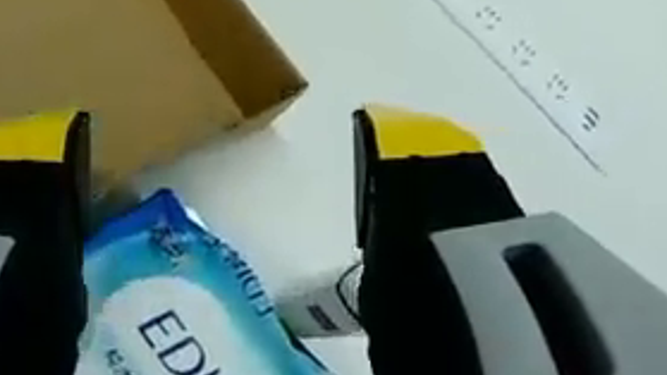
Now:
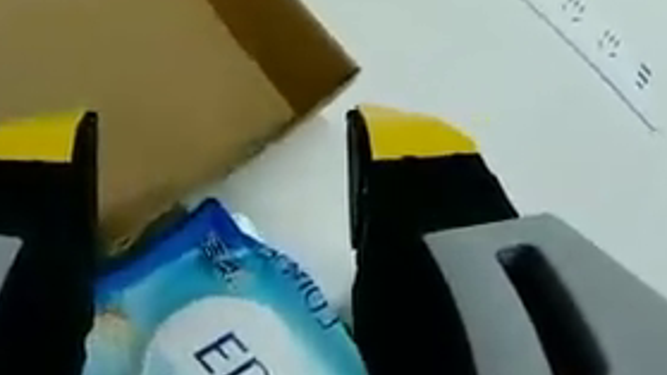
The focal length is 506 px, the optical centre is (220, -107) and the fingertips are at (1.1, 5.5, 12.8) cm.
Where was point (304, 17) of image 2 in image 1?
[262, 37]
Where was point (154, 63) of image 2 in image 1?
[121, 62]
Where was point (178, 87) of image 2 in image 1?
[141, 85]
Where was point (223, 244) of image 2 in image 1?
[171, 229]
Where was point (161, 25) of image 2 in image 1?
[130, 31]
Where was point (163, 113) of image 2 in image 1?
[125, 110]
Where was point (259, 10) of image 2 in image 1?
[220, 27]
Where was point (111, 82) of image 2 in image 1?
[82, 75]
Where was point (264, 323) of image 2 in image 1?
[203, 305]
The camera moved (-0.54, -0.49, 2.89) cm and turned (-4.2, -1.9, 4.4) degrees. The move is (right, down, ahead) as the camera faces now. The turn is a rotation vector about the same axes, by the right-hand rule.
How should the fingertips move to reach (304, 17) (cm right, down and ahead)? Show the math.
Match in image 1: (262, 37)
Lens distortion: small
Corrected for the turn = (262, 37) rotated by (4.2, 1.9, -4.4) degrees = (287, -6)
Disparity in y = -6 − 17 = -23 px
Pixels from centre = -6 − (-107) = 101 px
Depth = (focal length × move down − pixels from centre × move ahead) / disparity = (506 × (-0.49) − 101 × 2.89) / (-23) = (-247.94 − 291.89) / (-23) = -539.83 / (-23) = 23.5 cm
Right of the camera ≈ 4.0 cm
Down from the camera ≈ 6.0 cm
Offset = (right, down, depth) − fingertips = (4.0, 6.0, 23.5) − (1.1, 5.5, 12.8) = (2.9, 0.5, 10.7) cm
Between the fingers? no
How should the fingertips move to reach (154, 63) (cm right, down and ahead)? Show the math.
Match in image 1: (121, 62)
Lens distortion: too large to triangulate
Depth by eye ≈ 20.9 cm
Right of the camera ≈ -2.9 cm
Down from the camera ≈ 7.4 cm
Offset = (right, down, depth) − fingertips = (-2.9, 7.4, 20.9) − (1.1, 5.5, 12.8) = (-4.0, 1.9, 8.1) cm
Between the fingers? no
